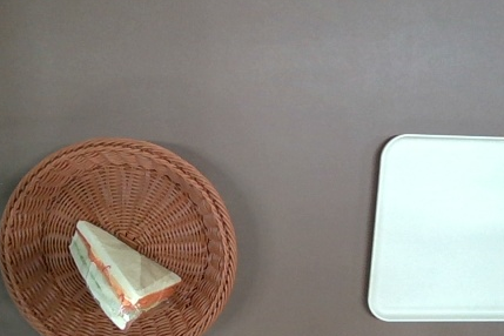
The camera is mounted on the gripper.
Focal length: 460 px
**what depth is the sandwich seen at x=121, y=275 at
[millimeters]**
519 millimeters

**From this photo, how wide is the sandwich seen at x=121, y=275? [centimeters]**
7.8 centimeters

